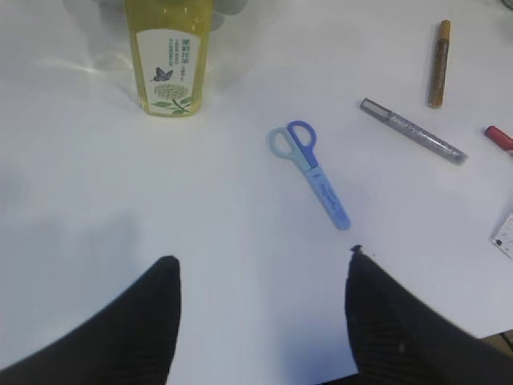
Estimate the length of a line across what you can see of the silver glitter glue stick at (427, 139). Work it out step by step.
True size ≈ 12.9 cm
Opposite edges: (361, 103), (464, 160)
Size in pixels = √((464 - 361)² + (160 - 103)²) = 118 px
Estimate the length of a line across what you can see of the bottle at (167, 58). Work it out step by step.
True size ≈ 5.5 cm
Opposite edges: (133, 58), (205, 58)
Size in pixels = 205 - 133 = 72 px
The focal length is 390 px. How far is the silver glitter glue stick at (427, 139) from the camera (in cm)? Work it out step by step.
Distance from the camera = focal length · true size / size in pixels = 390 · 12.9 / 118 = 42.6 cm
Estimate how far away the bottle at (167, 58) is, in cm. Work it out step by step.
Distance from the camera = focal length · true size / size in pixels = 390 · 5.5 / 72 = 29.8 cm
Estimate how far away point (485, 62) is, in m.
0.50
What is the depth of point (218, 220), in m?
0.37
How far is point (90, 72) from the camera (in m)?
0.39
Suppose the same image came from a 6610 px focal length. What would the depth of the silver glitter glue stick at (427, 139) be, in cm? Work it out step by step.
Distance from the camera = focal length · true size / size in pixels = 6610 · 12.9 / 118 = 722.6 cm
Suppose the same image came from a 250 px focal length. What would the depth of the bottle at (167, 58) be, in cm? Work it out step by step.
Distance from the camera = focal length · true size / size in pixels = 250 · 5.5 / 72 = 19.1 cm
